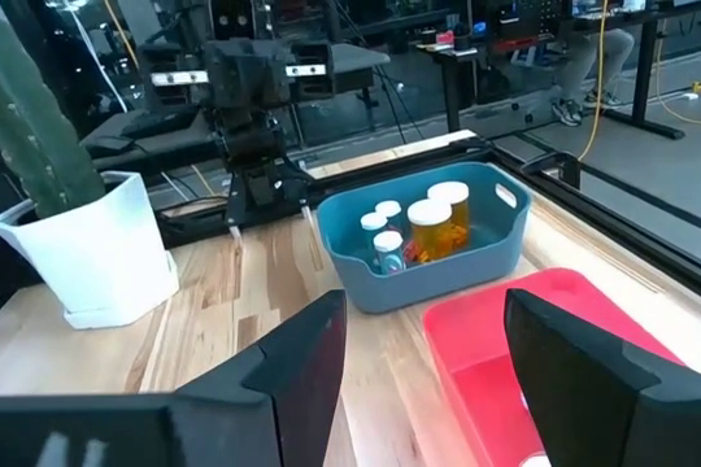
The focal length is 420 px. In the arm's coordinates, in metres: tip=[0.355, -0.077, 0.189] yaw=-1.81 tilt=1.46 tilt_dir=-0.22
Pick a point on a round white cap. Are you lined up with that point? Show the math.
Round white cap: at (430, 212)
Going straight down, the gripper lands: below the image
Gap right in the image: about 0.008 m
Gap up in the image: about 0.314 m
Image right, in the arm's axes = (cos(yaw), sin(yaw)) = (cos(-1.81), sin(-1.81)) = (-0.237, -0.972)
Image up, in the arm's axes = (-sin(yaw), cos(yaw)) = (0.972, -0.237)
Move = gap right * image right + gap up * image up = 0.008 * (-0.237, -0.972) + 0.314 * (0.972, -0.237) = (0.303, -0.082) m
Goal = tip + move = (0.355, -0.077) + (0.303, -0.082) = (0.658, -0.159) m
Distance to move = sqrt(0.303^2 + (-0.082)^2) = 0.314 m
Lined up (within 0.02 m)? 0.314 >= 0.02, so no
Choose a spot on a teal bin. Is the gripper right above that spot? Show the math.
Teal bin: at (482, 263)
Going straight down, the gripper lands: below the image
Gap right in the image: about 0.050 m
Gap up in the image: about 0.262 m
Image right, in the arm's axes = (cos(yaw), sin(yaw)) = (cos(-1.81), sin(-1.81)) = (-0.237, -0.972)
Image up, in the arm's axes = (-sin(yaw), cos(yaw)) = (0.972, -0.237)
Move = gap right * image right + gap up * image up = 0.050 * (-0.237, -0.972) + 0.262 * (0.972, -0.237) = (0.243, -0.111) m
Goal = tip + move = (0.355, -0.077) + (0.243, -0.111) = (0.598, -0.188) m
Distance to move = sqrt(0.243^2 + (-0.111)^2) = 0.267 m
Lined up (within 0.02 m)? 0.267 >= 0.02, so no
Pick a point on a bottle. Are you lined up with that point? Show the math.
Bottle: at (451, 192)
Going straight down, the gripper lands: below the image
Gap right in the image: about 0.035 m
Gap up in the image: about 0.352 m
Image right, in the arm's axes = (cos(yaw), sin(yaw)) = (cos(-1.81), sin(-1.81)) = (-0.237, -0.972)
Image up, in the arm's axes = (-sin(yaw), cos(yaw)) = (0.972, -0.237)
Move = gap right * image right + gap up * image up = 0.035 * (-0.237, -0.972) + 0.352 * (0.972, -0.237) = (0.334, -0.117) m
Goal = tip + move = (0.355, -0.077) + (0.334, -0.117) = (0.689, -0.194) m
Distance to move = sqrt(0.334^2 + (-0.117)^2) = 0.354 m
Lined up (within 0.02 m)? 0.354 >= 0.02, so no
